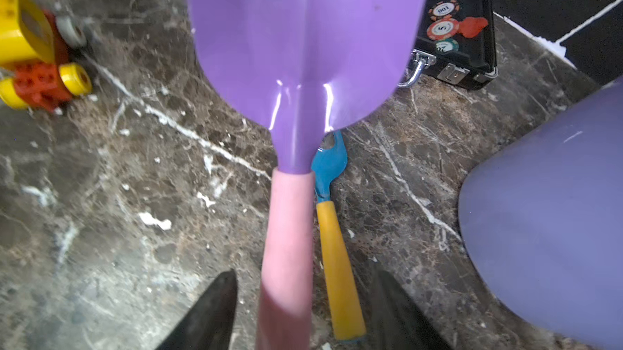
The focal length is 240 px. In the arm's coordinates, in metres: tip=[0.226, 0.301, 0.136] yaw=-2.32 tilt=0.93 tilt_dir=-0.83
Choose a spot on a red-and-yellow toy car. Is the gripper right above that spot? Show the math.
Red-and-yellow toy car: pixel (26, 39)
Where the gripper would land: (302, 280)
Offset right in the image ≈ -0.228 m
Offset up in the image ≈ 0.163 m
Image right, in the arm's axes = (cos(yaw), sin(yaw)) = (cos(-2.32), sin(-2.32)) = (-0.681, -0.732)
Image up, in the arm's axes = (-sin(yaw), cos(yaw)) = (0.732, -0.681)
Move = offset right · image right + offset up · image up = -0.228 · (-0.681, -0.732) + 0.163 · (0.732, -0.681) = (0.275, 0.056) m
Target = tip + move = (0.226, 0.301) + (0.275, 0.056) = (0.501, 0.357) m
Length of the move = √(0.275² + 0.056²) = 0.281 m
Lined up (within 0.02 m)? 0.281 ≥ 0.02, so no
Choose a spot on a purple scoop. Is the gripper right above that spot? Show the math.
Purple scoop: pixel (312, 64)
Where the gripper would land: (302, 280)
Offset right in the image ≈ -0.002 m
Offset up in the image ≈ 0.067 m
Image right, in the arm's axes = (cos(yaw), sin(yaw)) = (cos(-2.32), sin(-2.32)) = (-0.681, -0.732)
Image up, in the arm's axes = (-sin(yaw), cos(yaw)) = (0.732, -0.681)
Move = offset right · image right + offset up · image up = -0.002 · (-0.681, -0.732) + 0.067 · (0.732, -0.681) = (0.050, -0.044) m
Target = tip + move = (0.226, 0.301) + (0.050, -0.044) = (0.276, 0.257) m
Length of the move = √(0.050² + (-0.044)²) = 0.067 m
Lined up (within 0.02 m)? 0.067 ≥ 0.02, so no
